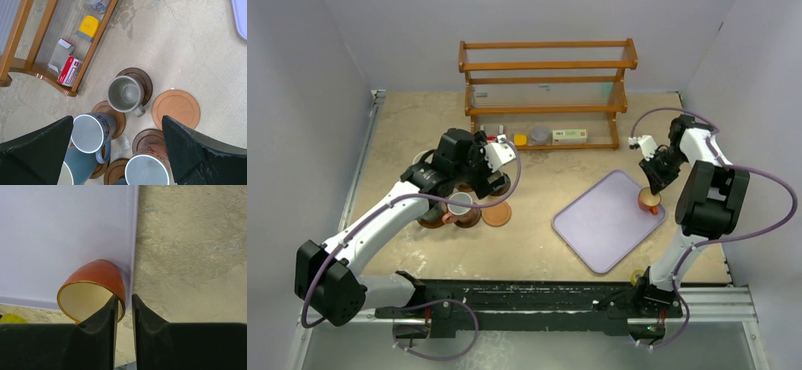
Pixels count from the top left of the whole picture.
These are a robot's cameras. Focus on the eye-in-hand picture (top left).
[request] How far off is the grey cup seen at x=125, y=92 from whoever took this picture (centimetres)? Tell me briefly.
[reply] The depth is 32.7 cm.
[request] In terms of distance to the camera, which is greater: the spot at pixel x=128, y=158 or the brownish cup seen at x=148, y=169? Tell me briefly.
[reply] the spot at pixel x=128, y=158
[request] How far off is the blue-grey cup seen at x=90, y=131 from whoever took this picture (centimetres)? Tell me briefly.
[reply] 26.8 cm or so.
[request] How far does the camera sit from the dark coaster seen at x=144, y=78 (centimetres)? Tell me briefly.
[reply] Close to 31.3 cm.
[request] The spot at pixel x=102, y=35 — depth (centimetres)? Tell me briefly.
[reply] It's about 35.4 cm away.
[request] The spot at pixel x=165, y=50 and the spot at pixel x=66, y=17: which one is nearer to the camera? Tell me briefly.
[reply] Pretty sure it's the spot at pixel x=165, y=50.
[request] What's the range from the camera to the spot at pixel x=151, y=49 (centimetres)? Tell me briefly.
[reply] Somewhere near 31.4 cm.
